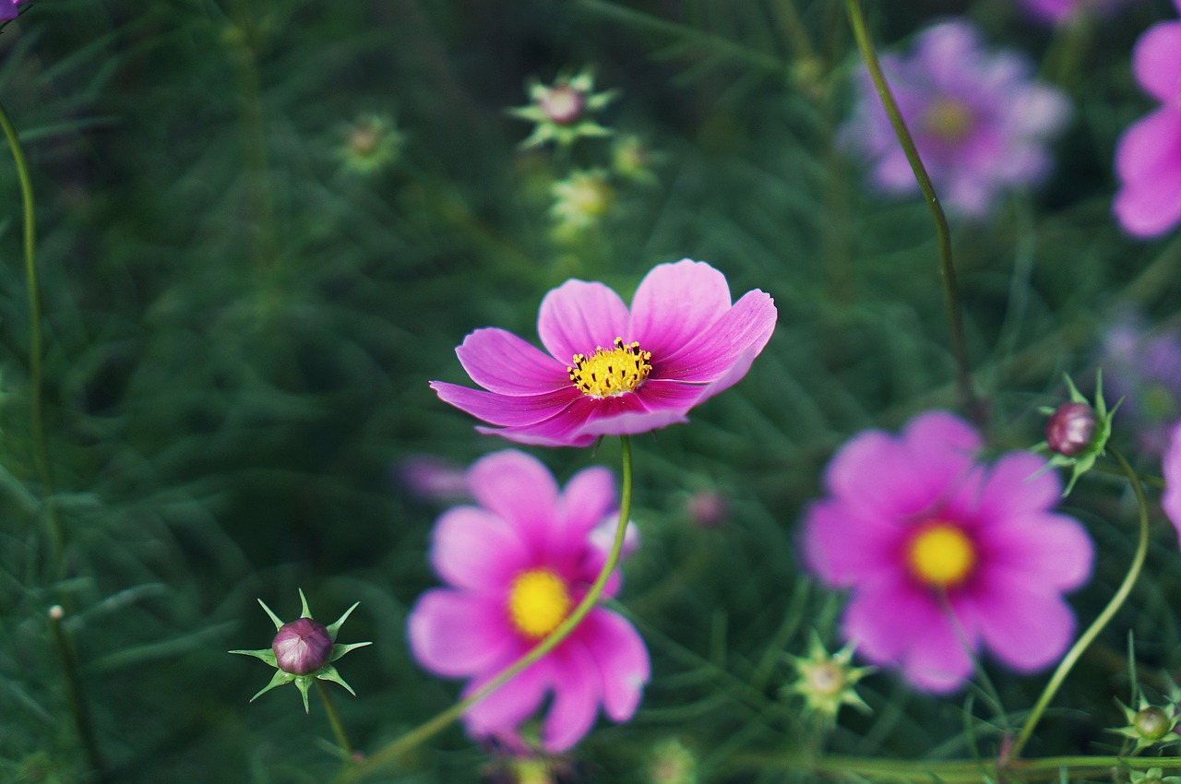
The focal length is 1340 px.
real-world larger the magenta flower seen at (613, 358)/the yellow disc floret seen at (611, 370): the magenta flower
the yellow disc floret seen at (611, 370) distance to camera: 255 millimeters
